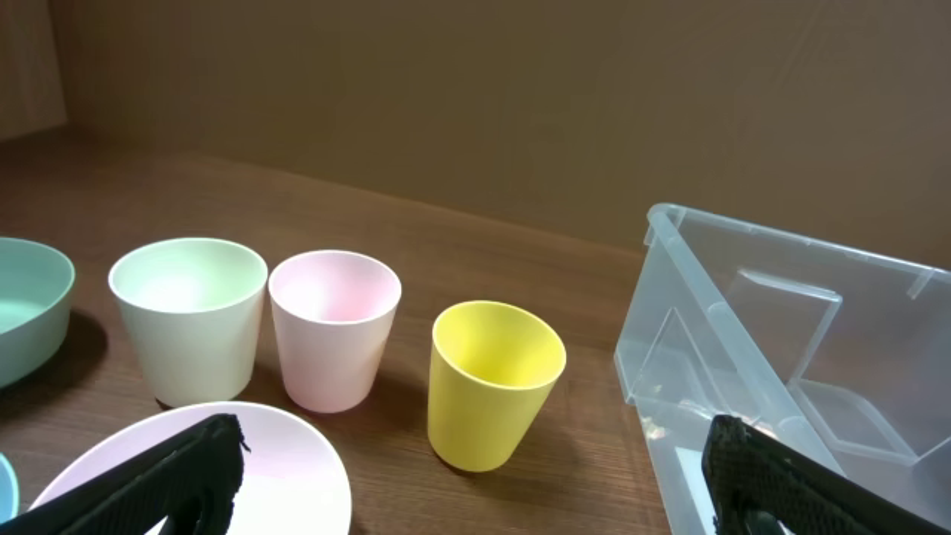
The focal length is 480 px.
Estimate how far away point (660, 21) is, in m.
0.51
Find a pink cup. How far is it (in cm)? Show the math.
Pixel: (335, 289)
Edges: (329, 250), (352, 406)
Span in the image = √((352 − 329)² + (406 − 250)²) = 158 px
Physical span ≈ 10.0 cm
Depth = focal length × physical span / span in the image = 480 × 10.0 / 158 = 30.4 cm
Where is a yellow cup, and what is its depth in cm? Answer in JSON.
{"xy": [497, 363], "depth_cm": 31.8}
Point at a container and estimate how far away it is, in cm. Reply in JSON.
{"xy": [788, 333], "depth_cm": 41.2}
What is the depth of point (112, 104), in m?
0.59
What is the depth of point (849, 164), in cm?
56.4
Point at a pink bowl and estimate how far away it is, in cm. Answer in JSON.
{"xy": [291, 500], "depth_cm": 23.5}
